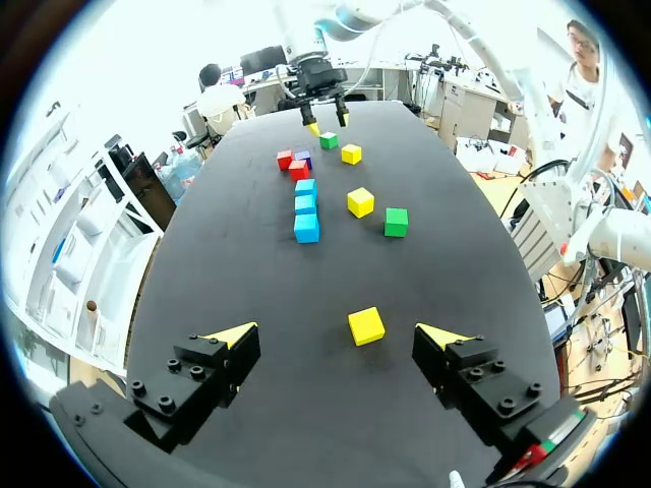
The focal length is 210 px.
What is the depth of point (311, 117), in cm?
40.5
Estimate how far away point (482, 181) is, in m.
1.535
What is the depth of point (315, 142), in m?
0.499
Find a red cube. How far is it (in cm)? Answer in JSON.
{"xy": [299, 172], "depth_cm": 38.6}
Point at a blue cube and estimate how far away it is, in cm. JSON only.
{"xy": [306, 224], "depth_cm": 29.0}
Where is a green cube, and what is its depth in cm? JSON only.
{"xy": [397, 223], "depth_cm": 28.0}
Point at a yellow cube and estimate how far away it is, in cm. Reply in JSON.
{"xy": [360, 198], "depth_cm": 31.1}
